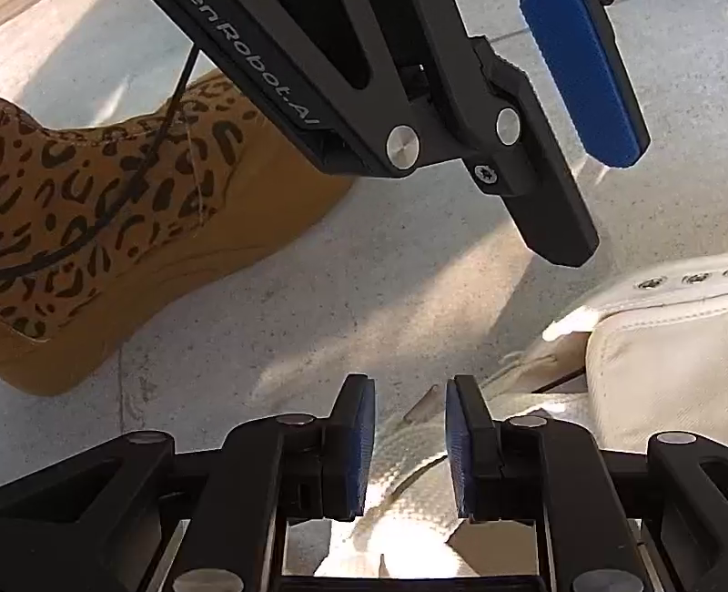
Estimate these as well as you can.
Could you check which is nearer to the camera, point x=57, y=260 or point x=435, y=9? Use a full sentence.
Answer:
Between point x=57, y=260 and point x=435, y=9, the lens is nearest to point x=435, y=9.
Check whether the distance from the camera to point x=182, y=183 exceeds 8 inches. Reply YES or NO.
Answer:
YES
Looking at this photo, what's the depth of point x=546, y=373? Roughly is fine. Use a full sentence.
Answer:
From the lens, point x=546, y=373 is about 8 inches away.
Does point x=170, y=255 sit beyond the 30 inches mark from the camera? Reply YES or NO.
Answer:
NO
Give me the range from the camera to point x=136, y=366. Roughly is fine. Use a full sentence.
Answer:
In camera coordinates, point x=136, y=366 has a depth of 14 inches.
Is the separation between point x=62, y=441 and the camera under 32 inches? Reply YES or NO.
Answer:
YES
